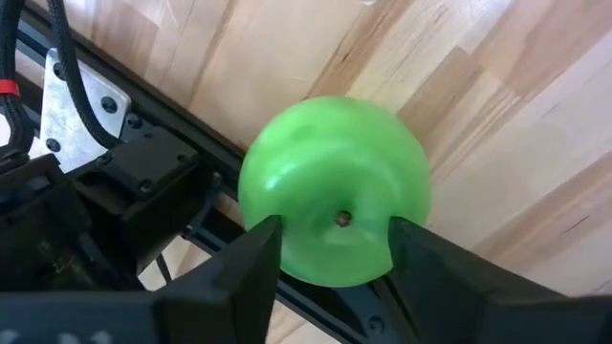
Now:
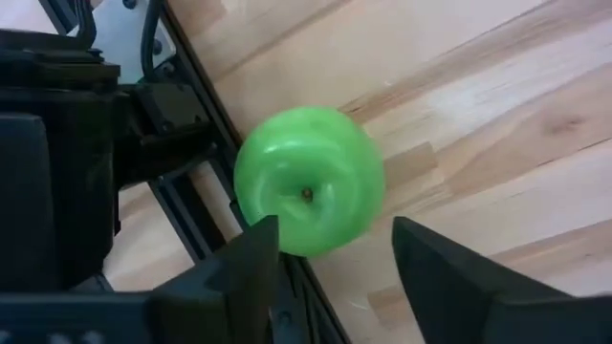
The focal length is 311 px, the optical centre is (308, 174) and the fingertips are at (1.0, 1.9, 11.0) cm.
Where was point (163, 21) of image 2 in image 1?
[102, 74]
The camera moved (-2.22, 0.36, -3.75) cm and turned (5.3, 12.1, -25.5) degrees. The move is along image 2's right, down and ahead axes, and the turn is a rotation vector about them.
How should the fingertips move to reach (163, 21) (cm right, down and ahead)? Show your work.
In image 1: (102, 74)
Lens distortion: small
With the camera's turn undone = (102, 74) rotated by (-5.3, -12.1, 25.5) degrees = (75, -12)
Shift in x = 75 - 163 = -88 px
Pixels from centre = 75 - 308 = -233 px
Depth = (focal length × move right - pixels from centre × move ahead) / shift = (311 × (-2.22) - (-233) × (-3.75)) / (-88) = (-690.42 - 873.75) / (-88) = -1564.17 / (-88) = 17.8 cm
Right of the camera ≈ -8.4 cm
Down from the camera ≈ -9.0 cm
Offset = (right, down, depth) - fingertips = (-8.4, -9.0, 17.8) - (1.0, 1.9, 11.0) = (-9.4, -10.9, 6.8) cm
Between the fingers? no
